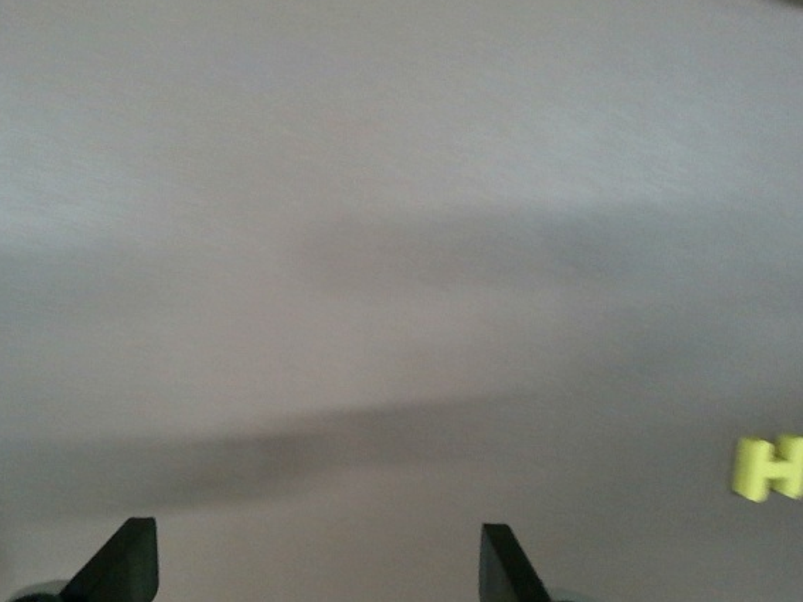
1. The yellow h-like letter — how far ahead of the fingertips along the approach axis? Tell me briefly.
About 4 in, forward only.
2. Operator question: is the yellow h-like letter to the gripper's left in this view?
no
